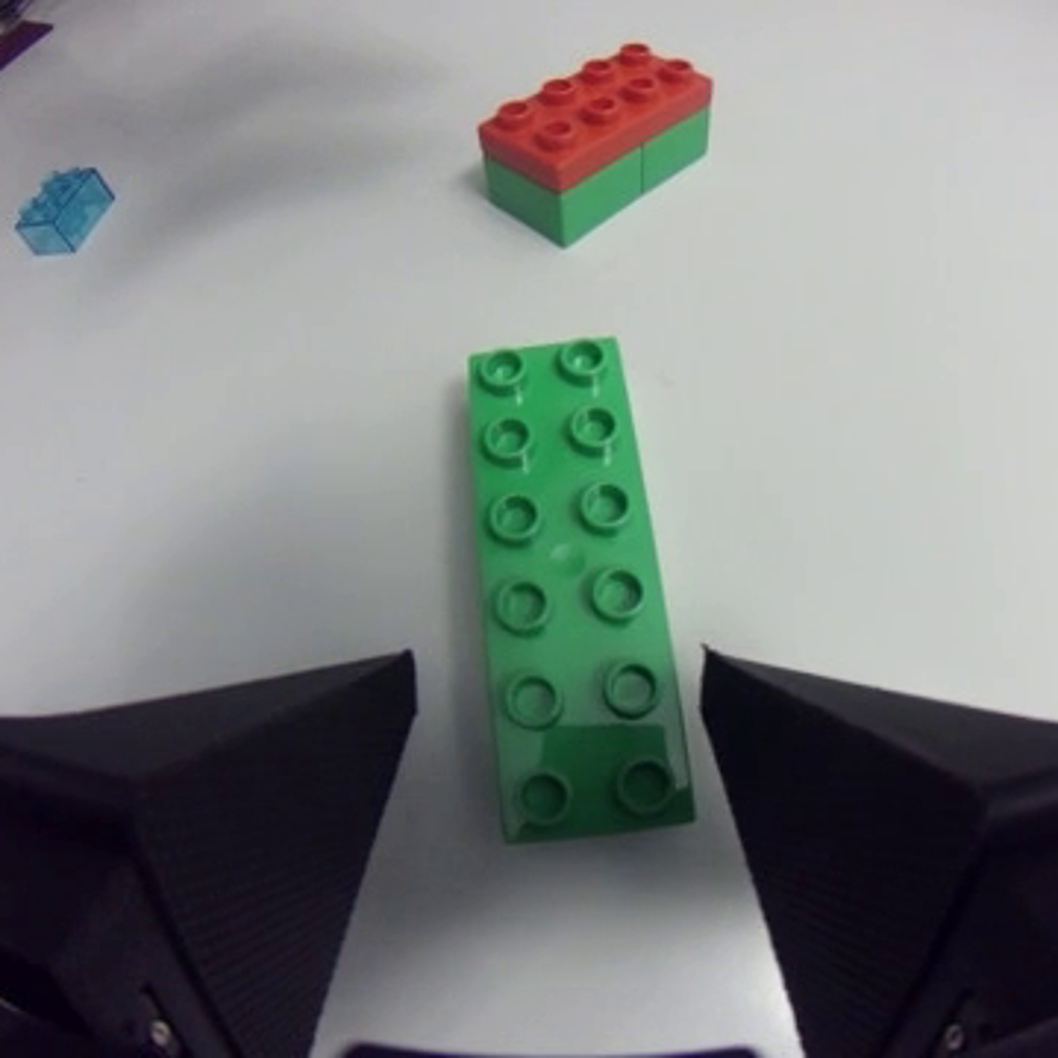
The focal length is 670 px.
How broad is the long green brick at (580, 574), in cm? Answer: 3.0 centimeters
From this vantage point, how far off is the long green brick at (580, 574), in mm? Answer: 117 millimeters
